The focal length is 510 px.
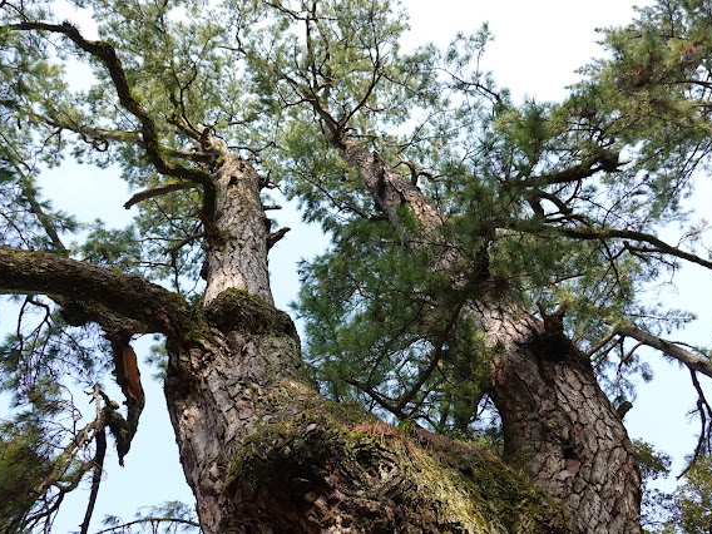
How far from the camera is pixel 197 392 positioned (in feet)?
8.22

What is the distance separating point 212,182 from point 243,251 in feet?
3.55

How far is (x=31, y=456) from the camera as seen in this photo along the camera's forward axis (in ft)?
9.73

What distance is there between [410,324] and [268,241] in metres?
1.64

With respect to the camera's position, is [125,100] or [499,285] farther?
[125,100]

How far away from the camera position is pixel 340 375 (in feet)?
11.1

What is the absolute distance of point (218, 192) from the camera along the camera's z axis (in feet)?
15.9

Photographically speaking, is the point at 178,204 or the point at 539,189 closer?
the point at 539,189

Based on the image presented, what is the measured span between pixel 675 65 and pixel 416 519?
200 inches

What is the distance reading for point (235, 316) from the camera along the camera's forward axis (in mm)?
2814

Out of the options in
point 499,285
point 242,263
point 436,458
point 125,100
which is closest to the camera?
point 436,458

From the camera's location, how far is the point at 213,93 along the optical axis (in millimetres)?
7973

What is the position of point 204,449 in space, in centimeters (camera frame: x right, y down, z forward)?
(-67, 81, 226)

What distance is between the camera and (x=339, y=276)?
210 inches

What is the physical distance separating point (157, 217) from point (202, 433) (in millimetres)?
4991

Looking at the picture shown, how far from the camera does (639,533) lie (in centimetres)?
232

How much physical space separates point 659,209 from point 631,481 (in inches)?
156

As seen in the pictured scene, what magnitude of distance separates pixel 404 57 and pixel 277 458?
20.5 feet

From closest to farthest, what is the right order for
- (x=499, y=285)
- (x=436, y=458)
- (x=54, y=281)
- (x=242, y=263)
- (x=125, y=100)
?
(x=436, y=458)
(x=54, y=281)
(x=499, y=285)
(x=242, y=263)
(x=125, y=100)

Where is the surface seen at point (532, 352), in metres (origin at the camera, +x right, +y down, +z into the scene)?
(1.06, 0.52, 3.10)

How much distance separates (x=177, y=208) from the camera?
21.7ft

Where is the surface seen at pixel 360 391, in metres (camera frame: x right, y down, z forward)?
(0.03, 0.91, 3.74)

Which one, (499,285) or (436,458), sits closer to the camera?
(436,458)
